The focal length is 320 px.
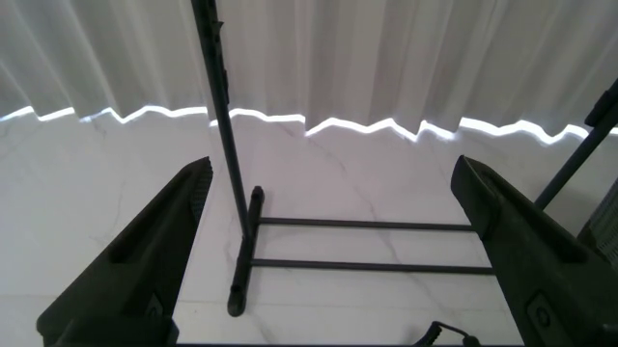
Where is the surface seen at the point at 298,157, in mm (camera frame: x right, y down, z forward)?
(-42, -61, 1183)

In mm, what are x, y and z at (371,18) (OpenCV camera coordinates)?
(207, -529, 1058)

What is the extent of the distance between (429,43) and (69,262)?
1312 mm

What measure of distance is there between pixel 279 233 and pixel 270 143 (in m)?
0.441

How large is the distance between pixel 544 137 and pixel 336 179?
3.094ft

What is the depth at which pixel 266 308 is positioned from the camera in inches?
29.83

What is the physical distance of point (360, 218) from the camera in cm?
97.7

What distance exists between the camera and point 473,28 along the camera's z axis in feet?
3.489

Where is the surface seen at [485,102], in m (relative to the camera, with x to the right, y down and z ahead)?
(0.713, -0.291, 1.269)

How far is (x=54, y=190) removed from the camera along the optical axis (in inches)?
40.17

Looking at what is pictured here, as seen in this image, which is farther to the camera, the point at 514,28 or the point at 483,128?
the point at 483,128

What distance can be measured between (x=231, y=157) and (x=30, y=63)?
116.6 centimetres

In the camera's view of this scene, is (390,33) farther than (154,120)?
No

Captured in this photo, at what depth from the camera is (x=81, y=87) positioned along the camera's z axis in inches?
48.78

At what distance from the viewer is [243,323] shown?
2.393ft

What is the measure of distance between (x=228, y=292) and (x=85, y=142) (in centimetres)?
89.6

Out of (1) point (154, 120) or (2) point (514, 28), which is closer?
(2) point (514, 28)

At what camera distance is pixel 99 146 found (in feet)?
3.899

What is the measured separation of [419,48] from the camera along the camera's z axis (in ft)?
3.653

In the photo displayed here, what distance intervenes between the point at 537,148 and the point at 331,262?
1027 millimetres

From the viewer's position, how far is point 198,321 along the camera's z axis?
73.2 cm
